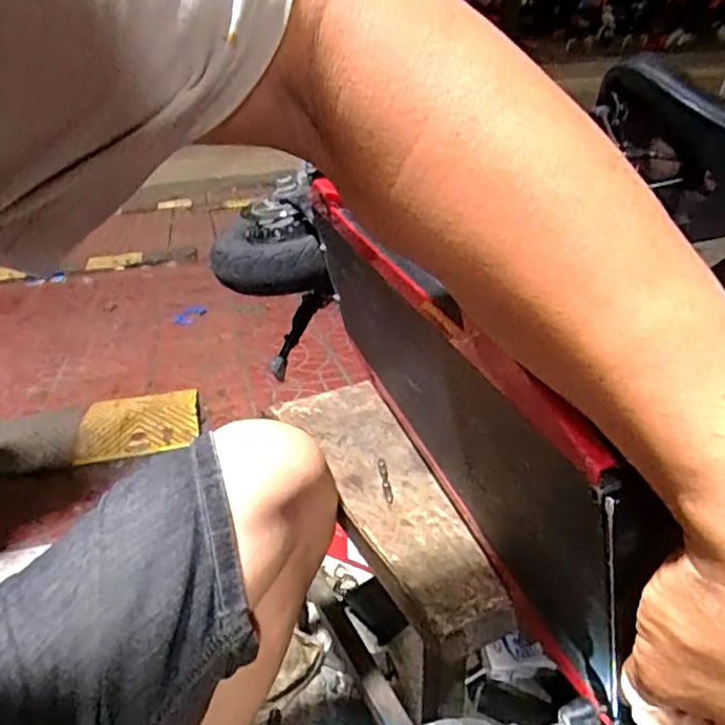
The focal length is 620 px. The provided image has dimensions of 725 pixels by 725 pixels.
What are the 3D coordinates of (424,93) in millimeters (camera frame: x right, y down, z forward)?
(21, -89, 208)

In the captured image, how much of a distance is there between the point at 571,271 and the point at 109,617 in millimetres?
380

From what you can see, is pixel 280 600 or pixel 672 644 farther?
pixel 280 600

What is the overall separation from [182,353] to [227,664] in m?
1.58

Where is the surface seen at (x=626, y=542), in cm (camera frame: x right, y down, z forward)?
(10.8, 7.4, 25.1)

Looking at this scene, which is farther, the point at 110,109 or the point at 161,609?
the point at 161,609

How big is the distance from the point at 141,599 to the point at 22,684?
0.09 meters

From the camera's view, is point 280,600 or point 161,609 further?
point 280,600

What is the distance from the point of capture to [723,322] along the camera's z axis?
19.8 centimetres

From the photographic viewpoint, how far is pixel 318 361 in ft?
5.57

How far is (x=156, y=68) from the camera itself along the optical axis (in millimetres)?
195

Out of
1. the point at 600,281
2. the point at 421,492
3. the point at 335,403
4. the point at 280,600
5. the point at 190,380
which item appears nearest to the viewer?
the point at 600,281

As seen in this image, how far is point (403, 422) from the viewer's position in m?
0.62

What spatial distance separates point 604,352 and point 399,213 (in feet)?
0.29

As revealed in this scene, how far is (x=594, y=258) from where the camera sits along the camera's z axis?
19.6 cm

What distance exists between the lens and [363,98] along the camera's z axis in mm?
211

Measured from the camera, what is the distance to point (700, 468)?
0.19m

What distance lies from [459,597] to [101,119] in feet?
1.22

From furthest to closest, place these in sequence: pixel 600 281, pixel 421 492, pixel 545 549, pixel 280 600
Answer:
pixel 421 492 > pixel 280 600 > pixel 545 549 > pixel 600 281

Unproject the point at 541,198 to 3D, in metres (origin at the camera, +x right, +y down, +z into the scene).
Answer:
(0.057, -0.052, 0.199)

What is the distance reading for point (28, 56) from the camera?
0.19m

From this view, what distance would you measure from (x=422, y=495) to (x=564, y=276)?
0.36 metres

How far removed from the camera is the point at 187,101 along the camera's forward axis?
20.8 cm
